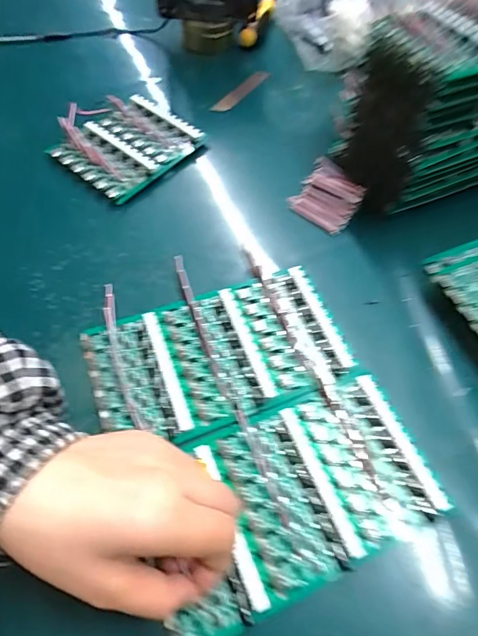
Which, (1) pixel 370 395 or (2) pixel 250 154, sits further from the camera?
(2) pixel 250 154

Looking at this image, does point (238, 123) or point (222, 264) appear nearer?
point (222, 264)

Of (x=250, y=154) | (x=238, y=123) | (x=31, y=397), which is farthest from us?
(x=250, y=154)

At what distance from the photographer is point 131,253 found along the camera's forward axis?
0.35 m

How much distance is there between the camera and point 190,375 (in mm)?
295

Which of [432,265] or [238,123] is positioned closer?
[432,265]

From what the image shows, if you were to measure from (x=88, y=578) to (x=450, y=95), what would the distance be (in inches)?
14.37

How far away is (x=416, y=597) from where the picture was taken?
0.23 metres

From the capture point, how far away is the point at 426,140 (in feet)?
1.02

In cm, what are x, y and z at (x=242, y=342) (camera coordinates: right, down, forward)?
(0.3, 1.9, 30.4)

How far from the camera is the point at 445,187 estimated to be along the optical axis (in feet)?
1.18

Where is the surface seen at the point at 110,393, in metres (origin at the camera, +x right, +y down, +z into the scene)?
(-0.092, 0.054, 0.286)

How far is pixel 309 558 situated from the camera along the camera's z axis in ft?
0.79

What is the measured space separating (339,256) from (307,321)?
76 millimetres

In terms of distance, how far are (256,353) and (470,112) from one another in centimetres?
24.5

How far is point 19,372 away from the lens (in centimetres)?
21.4

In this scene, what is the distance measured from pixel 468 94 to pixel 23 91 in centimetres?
43.5

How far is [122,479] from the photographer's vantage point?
0.20m

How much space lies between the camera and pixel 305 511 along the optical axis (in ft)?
0.83

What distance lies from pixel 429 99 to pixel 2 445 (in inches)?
13.52

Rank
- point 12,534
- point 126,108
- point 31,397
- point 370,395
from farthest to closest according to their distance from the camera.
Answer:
point 126,108 > point 370,395 > point 31,397 > point 12,534

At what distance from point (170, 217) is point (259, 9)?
0.31 meters

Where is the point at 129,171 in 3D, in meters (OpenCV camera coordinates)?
(-0.104, -0.139, 0.382)
